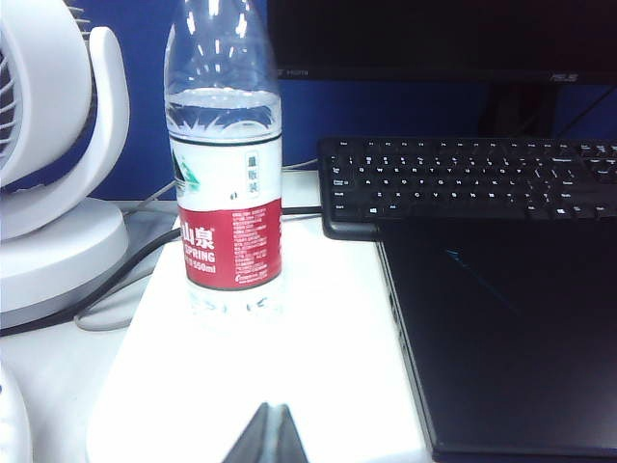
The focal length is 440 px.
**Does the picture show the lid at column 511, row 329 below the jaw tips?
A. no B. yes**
A.

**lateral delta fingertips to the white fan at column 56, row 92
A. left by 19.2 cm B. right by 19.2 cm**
A.

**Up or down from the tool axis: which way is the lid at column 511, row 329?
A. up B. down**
B.

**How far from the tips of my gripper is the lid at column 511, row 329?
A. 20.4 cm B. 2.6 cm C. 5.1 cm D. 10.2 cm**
A.

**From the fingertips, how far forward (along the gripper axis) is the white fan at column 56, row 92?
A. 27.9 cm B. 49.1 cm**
A.

